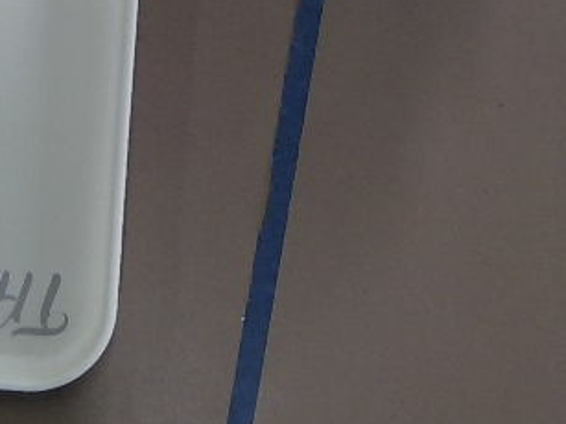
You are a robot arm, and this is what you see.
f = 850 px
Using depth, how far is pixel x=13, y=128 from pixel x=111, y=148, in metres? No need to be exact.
0.04 metres

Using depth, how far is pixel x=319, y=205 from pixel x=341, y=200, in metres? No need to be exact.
0.01 metres

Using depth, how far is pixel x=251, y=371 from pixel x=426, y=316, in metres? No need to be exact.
0.07 metres

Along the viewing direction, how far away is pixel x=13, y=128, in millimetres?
320 millimetres

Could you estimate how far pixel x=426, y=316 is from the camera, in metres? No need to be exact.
0.35 metres

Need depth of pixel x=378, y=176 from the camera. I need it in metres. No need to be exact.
0.34 metres

